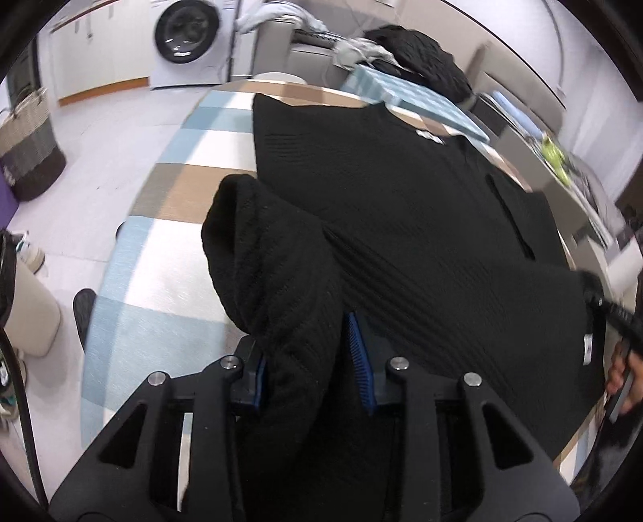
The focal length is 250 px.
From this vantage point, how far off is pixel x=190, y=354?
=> 11.5 cm
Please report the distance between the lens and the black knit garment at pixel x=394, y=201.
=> 22.3 cm
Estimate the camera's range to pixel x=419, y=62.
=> 122.1 cm
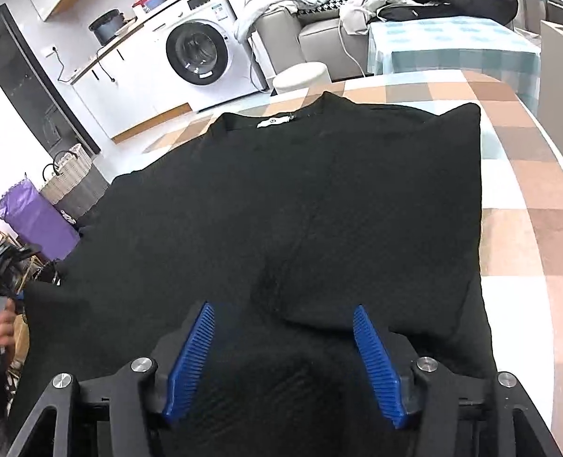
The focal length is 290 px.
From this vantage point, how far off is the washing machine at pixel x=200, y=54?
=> 190.3 cm
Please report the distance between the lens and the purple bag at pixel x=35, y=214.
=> 119.4 cm
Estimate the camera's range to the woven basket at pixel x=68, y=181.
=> 130.1 cm
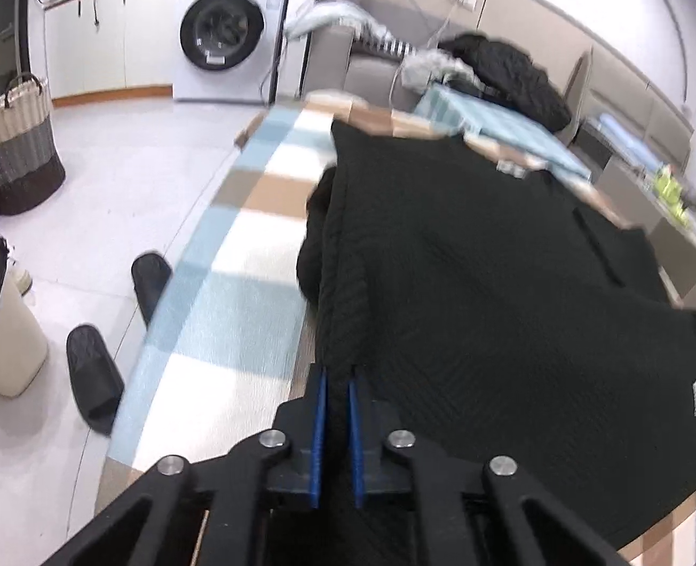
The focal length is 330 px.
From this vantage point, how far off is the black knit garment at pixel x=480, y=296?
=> 22.4 cm
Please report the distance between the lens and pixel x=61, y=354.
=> 58.9 cm
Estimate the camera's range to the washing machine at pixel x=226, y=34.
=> 152.1 cm
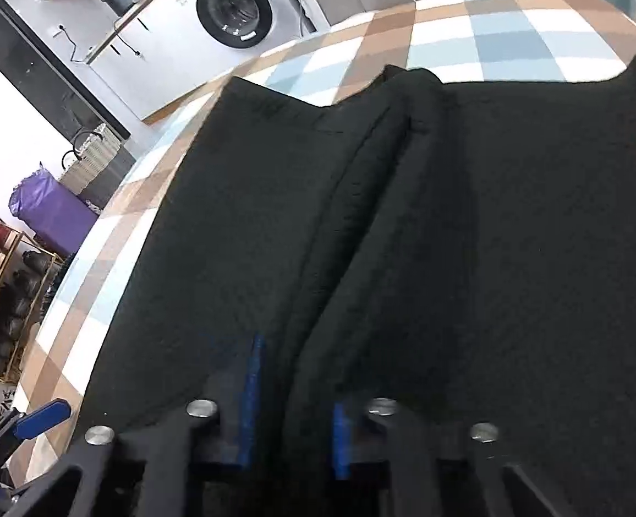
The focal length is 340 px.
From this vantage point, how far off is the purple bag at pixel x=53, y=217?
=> 124.5 cm
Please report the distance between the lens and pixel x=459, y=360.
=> 11.2 cm
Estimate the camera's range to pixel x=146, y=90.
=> 246.0 cm
